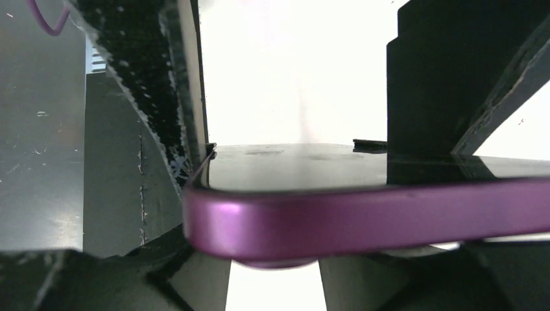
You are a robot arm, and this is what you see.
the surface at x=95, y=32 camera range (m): 0.049
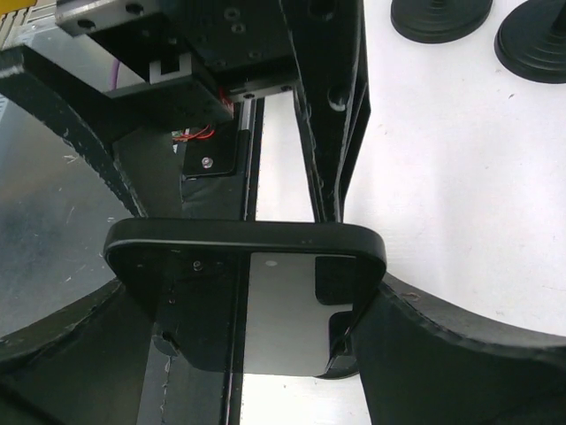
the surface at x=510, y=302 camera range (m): 0.344
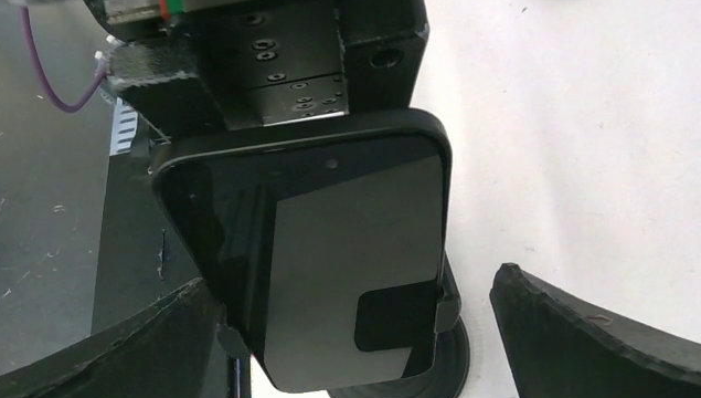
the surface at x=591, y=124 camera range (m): 0.389
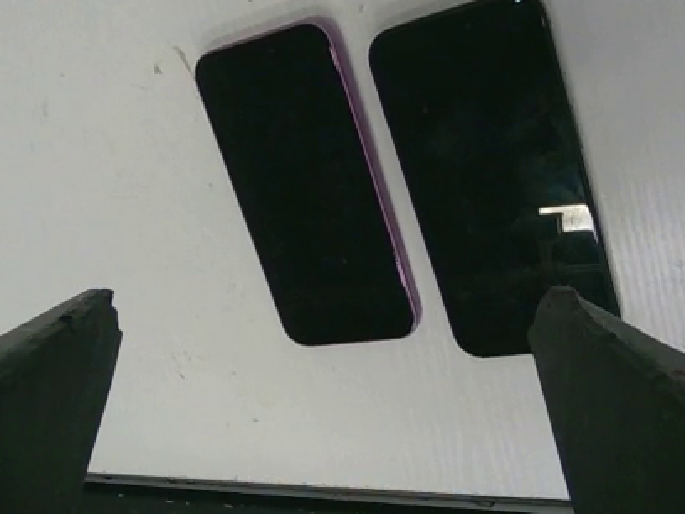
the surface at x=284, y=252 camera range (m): 0.343
